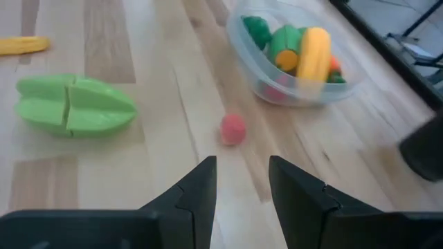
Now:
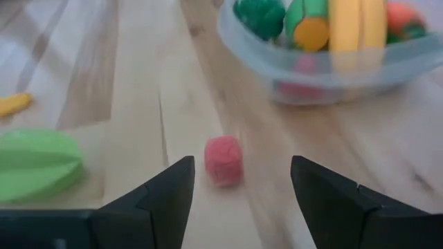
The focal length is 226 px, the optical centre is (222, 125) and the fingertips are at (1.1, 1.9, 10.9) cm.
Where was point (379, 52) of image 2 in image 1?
[322, 84]
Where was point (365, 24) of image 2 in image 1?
[319, 66]
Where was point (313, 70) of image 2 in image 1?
[285, 83]
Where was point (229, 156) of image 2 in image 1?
[241, 126]
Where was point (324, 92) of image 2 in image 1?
[286, 98]
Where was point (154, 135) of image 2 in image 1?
[176, 104]
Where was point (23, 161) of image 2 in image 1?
[102, 104]
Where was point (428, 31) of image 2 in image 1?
[343, 78]
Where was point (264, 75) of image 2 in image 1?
[256, 75]
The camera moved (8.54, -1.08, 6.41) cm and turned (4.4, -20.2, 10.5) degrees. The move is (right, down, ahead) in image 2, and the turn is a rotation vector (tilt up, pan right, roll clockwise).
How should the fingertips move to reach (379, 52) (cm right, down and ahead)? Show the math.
In image 1: (322, 84)
Lens distortion: small
Without the rotation = (322, 84) rotated by (-4.4, 20.2, -10.5) degrees = (426, 63)
Disparity in x = 426 − 379 = 47 px
Pixels from centre = 426 − 222 = 204 px
Depth = (focal length × move right − pixels from centre × move ahead) / disparity = (226 × 8.54 − 204 × 6.41) / 47 = (1930.04 − 1307.64) / 47 = 622.4 / 47 = 13.2 cm
Right of the camera = (x − centre x) × depth / focal length = (379 − 222) × 13.2 / 226 = 9.2 cm
Down from the camera = (y − centre y) × depth / focal length = (52 − 125) × 13.2 / 226 = -4.3 cm
From the fingertips = (right, down, depth) − fingertips = (9.2, -4.3, 13.2) − (1.1, 1.9, 10.9) = (8.1, -6.2, 2.3) cm
Would closing now pinch that exact spot? no
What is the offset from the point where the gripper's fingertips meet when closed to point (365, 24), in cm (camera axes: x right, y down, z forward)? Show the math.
In image 1: (319, 66)
Lens distortion: small
Without the rotation = (319, 66) rotated by (-4.4, 20.2, -10.5) degrees = (416, 44)
Disparity in x = 416 − 365 = 51 px
Pixels from centre = 416 − 222 = 194 px
Depth = (focal length × move right − pixels from centre × move ahead) / disparity = (226 × 8.54 − 194 × 6.41) / 51 = (1930.04 − 1243.54) / 51 = 686.5 / 51 = 13.5 cm
Right of the camera ≈ 8.7 cm
Down from the camera ≈ -6.1 cm
From the fingertips = (right, down, depth) − fingertips = (8.7, -6.1, 13.5) − (1.1, 1.9, 10.9) = (7.6, -8.0, 2.6) cm
Would closing now pinch that exact spot? no
